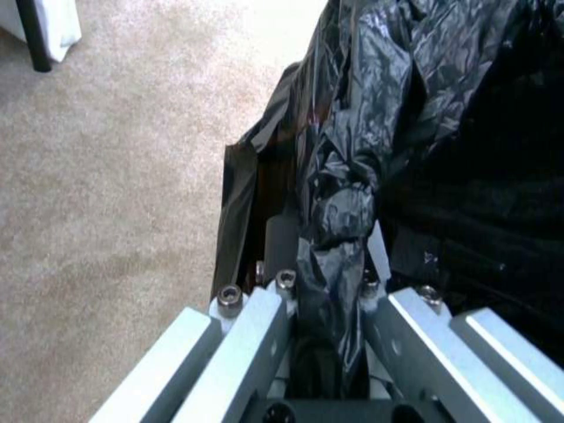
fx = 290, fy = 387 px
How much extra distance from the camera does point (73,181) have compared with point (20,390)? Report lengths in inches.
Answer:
5in.
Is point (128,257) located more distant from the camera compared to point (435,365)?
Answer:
Yep.
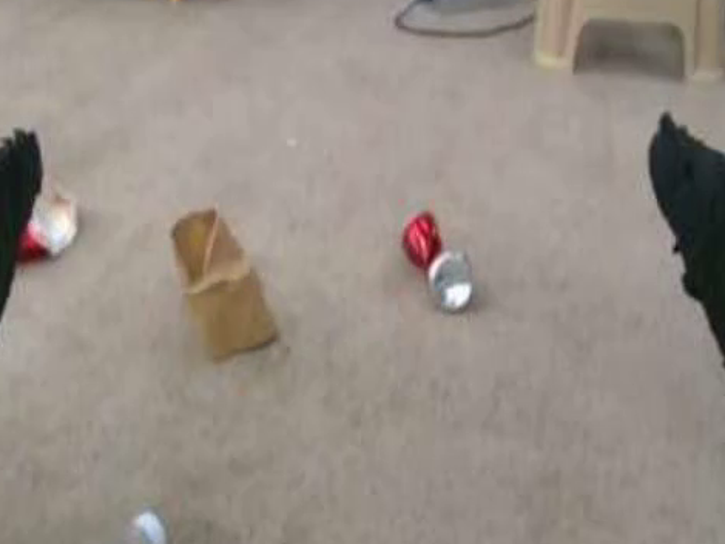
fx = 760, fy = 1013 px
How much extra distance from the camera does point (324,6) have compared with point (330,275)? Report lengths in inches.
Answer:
42in.
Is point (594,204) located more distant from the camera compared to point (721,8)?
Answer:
Nope.
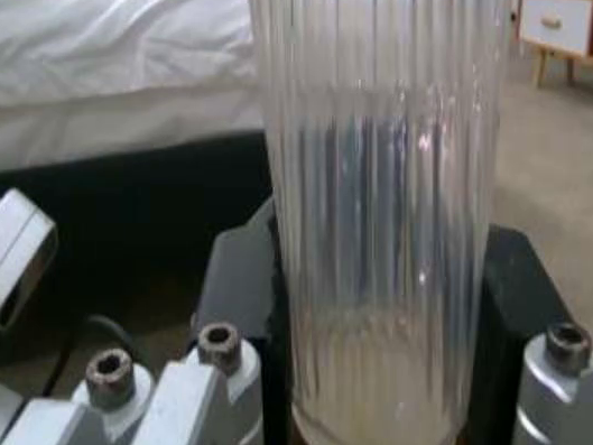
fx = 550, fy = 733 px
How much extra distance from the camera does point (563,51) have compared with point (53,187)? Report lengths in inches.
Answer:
63in.
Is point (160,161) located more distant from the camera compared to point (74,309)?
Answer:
Nope.
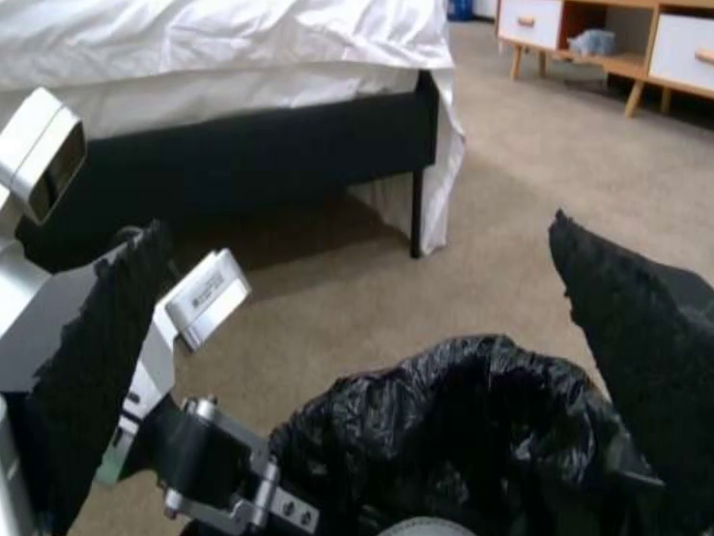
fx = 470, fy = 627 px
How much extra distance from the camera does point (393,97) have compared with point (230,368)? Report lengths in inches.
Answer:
6in.
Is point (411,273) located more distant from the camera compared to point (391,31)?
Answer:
Yep.
